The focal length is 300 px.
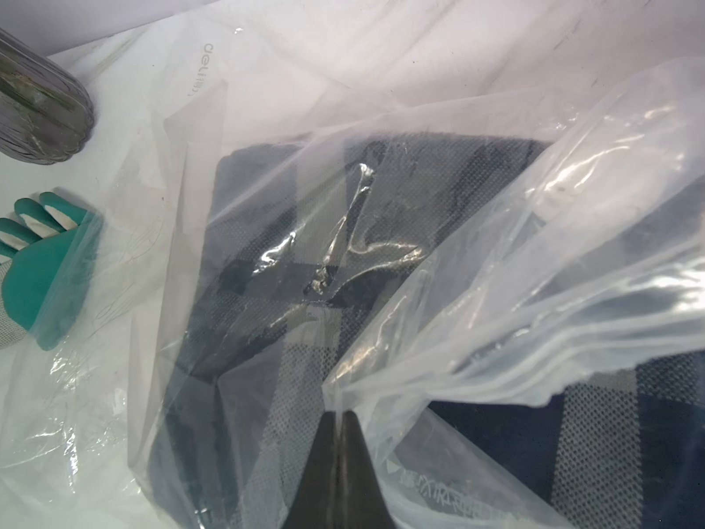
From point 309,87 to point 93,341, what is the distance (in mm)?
325

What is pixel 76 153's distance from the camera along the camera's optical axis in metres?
0.321

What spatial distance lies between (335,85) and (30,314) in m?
0.370

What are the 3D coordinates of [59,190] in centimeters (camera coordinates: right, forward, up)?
(-32.3, 31.4, 7.6)

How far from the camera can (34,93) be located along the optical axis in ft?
0.898

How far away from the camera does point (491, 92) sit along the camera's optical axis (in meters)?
0.308

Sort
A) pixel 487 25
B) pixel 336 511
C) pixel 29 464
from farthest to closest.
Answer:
pixel 487 25 → pixel 29 464 → pixel 336 511

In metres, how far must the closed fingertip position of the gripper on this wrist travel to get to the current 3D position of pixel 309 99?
0.310

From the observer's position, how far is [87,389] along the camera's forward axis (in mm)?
270

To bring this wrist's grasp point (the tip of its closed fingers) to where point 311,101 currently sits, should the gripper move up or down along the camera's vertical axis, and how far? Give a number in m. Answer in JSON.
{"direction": "up", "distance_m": 0.214}

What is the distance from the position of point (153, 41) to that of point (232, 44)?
0.101 meters

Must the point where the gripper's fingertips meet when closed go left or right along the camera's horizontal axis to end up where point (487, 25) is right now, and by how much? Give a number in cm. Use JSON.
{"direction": "right", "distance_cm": 14.9}

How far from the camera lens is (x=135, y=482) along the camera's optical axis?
0.253 meters

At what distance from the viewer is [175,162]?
310mm

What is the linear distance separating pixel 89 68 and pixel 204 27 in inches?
5.82

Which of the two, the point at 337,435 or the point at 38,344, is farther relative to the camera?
the point at 38,344

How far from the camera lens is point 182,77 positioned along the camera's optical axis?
0.330 metres

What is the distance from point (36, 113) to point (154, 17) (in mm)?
177

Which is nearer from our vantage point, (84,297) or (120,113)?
(84,297)

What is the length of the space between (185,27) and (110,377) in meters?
0.373

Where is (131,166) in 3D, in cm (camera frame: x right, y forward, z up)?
(-24.1, 31.3, 10.0)

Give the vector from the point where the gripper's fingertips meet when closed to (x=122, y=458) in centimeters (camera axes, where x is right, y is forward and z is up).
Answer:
(-20.1, 16.1, -11.2)

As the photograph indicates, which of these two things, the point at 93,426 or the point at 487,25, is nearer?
the point at 93,426

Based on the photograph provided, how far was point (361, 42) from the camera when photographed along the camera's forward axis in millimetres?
326

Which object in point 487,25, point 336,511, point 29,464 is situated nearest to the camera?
point 336,511

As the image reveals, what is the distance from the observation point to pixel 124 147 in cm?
31.9

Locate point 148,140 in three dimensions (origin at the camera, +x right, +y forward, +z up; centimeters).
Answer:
(-22.6, 31.8, 12.8)
